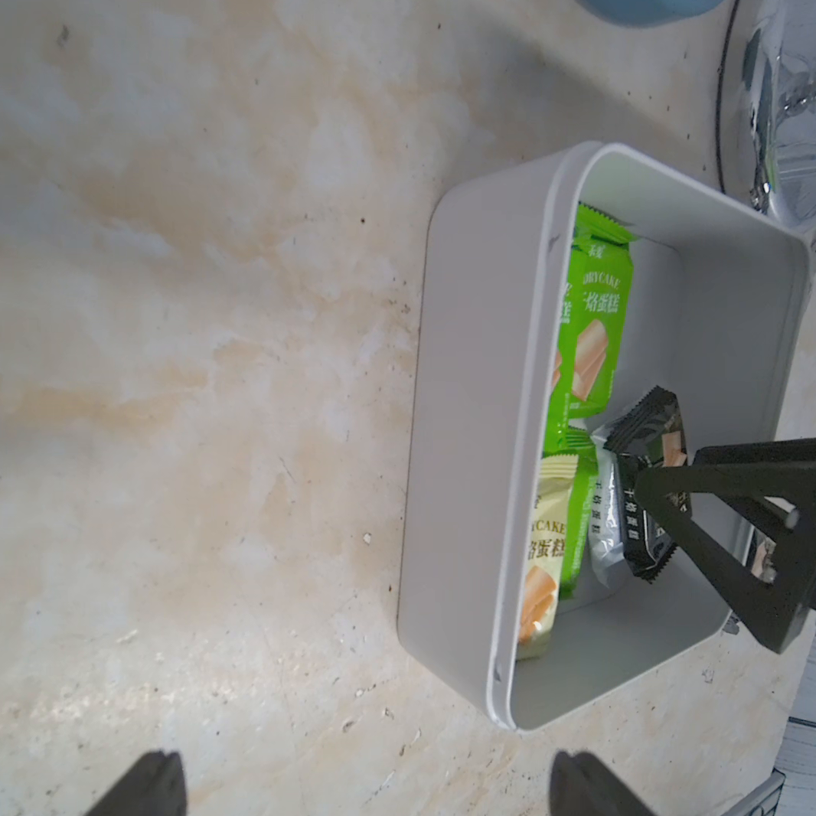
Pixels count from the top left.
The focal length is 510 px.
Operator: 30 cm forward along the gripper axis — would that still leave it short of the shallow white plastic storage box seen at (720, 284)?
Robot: No.
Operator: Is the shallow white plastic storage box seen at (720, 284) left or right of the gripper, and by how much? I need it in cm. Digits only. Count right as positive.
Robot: +18.0
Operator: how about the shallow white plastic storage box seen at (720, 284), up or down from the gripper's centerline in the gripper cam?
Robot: up
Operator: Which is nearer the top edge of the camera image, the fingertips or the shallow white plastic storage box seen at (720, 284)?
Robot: The shallow white plastic storage box seen at (720, 284).
